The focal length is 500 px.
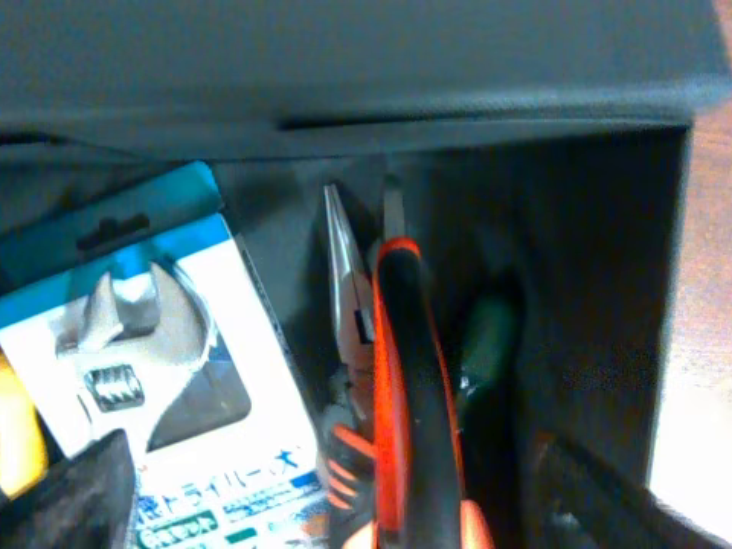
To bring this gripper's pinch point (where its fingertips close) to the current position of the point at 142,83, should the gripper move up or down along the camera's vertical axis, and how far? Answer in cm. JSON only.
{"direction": "up", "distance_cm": 6.4}

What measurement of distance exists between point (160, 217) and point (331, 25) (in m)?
0.10

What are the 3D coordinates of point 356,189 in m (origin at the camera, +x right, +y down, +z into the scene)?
(-0.003, -0.028, 0.164)

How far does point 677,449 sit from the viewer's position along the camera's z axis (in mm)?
201

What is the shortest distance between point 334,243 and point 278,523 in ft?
0.31

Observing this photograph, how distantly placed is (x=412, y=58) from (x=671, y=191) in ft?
0.18

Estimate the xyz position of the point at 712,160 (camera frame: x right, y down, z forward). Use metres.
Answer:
(0.121, -0.040, 0.179)

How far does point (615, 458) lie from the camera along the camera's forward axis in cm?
12.0

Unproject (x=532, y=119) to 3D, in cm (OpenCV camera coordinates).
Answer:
(2.8, -2.6, 8.5)

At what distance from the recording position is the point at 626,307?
0.366 feet

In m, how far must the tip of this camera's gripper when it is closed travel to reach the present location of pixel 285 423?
0.06

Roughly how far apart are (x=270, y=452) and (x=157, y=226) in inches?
3.15

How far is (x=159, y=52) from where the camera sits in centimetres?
7.2

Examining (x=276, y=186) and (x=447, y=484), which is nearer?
(x=447, y=484)

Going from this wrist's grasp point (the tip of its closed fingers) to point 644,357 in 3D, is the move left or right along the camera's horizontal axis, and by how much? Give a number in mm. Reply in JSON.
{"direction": "right", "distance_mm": 64}

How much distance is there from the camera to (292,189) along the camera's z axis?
162 millimetres

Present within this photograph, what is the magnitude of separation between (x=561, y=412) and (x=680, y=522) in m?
0.08

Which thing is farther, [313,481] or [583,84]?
[313,481]

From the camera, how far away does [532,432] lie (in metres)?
0.16

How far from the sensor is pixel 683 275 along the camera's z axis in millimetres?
186

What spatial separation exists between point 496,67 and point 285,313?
0.367ft

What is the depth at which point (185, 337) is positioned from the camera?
14.0cm

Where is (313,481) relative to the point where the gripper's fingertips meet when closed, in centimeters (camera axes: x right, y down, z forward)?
(-1.2, 3.2, 6.4)

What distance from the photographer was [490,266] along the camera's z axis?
6.84 inches
